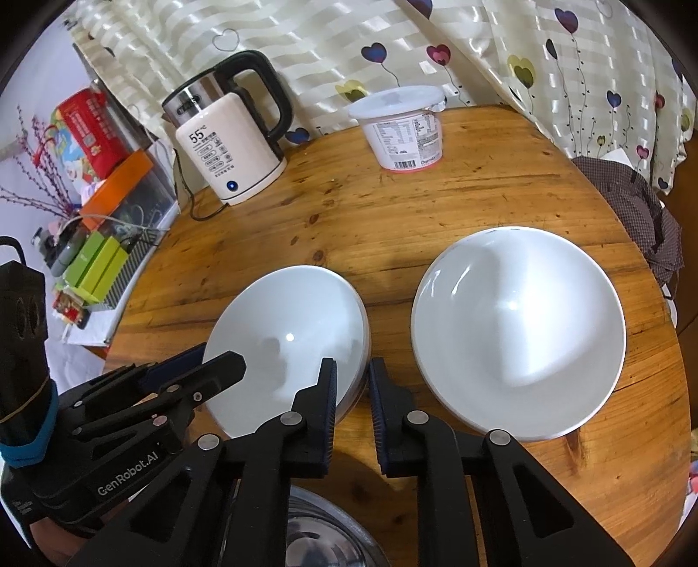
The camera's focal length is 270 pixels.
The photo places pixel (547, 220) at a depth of 0.191 meters.
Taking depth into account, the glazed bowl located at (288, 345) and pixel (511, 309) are 0.147 meters apart.
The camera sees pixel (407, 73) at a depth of 0.380 meters.
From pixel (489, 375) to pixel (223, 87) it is 0.493 meters.
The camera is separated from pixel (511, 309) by 0.139 meters.
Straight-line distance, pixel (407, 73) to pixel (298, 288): 0.502 meters.
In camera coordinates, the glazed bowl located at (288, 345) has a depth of 0.180 meters.
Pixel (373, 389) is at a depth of 0.098 meters.
